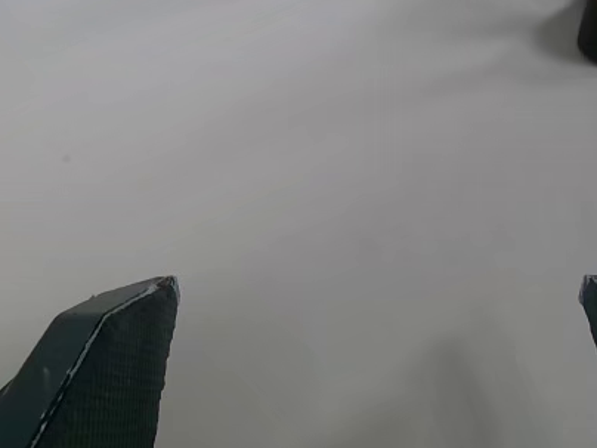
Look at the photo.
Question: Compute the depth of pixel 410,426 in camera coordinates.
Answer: Roughly 4.4 in

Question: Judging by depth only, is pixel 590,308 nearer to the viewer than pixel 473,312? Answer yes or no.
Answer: Yes

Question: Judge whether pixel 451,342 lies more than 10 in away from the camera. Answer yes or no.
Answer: No

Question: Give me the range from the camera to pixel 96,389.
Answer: Roughly 2.8 in

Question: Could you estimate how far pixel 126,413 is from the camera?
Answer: Roughly 3.0 in

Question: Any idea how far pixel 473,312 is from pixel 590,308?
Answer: Roughly 1.3 in

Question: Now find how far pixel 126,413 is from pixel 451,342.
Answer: Roughly 2.9 in

